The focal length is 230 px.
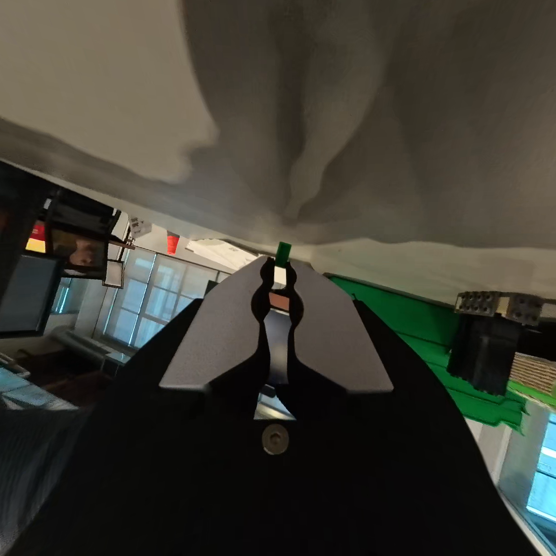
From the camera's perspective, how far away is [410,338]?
1.021 feet

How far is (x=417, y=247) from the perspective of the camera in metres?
0.108

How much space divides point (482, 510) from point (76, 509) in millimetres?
73

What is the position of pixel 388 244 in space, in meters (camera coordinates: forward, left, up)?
(0.118, -0.056, 0.017)

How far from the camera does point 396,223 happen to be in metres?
0.088

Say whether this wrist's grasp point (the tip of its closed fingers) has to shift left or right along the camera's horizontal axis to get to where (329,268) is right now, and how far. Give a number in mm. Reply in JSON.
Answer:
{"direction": "right", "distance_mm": 59}

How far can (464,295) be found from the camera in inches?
6.99

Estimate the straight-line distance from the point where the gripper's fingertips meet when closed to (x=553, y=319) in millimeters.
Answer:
225

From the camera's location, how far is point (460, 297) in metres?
0.183

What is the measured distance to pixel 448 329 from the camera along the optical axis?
1.017ft

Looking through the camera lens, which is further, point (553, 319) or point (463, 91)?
point (553, 319)

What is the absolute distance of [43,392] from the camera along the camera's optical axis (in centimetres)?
269.1

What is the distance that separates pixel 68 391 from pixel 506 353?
4.538 m

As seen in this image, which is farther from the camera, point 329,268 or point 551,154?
point 329,268

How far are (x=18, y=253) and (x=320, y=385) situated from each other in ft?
2.406

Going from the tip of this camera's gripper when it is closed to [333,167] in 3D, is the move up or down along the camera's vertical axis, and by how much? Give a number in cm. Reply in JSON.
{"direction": "up", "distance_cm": 2.1}

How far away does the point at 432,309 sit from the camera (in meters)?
0.315

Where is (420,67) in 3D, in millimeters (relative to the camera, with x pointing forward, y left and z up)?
(33, -20, 30)

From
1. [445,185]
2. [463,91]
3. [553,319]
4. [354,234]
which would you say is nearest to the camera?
[463,91]

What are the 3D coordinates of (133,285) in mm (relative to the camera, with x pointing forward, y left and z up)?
(4733, 2940, -156)

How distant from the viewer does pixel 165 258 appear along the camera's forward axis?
15.519 feet

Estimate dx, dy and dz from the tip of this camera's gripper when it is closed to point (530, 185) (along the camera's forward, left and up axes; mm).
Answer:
(-94, -53, 10)

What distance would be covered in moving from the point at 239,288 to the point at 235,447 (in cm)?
6.1

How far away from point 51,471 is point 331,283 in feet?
1.059

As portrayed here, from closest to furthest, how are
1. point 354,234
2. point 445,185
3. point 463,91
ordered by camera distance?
point 463,91
point 445,185
point 354,234

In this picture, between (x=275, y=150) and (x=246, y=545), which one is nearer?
(x=246, y=545)

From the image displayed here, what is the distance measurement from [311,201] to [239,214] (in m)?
0.065
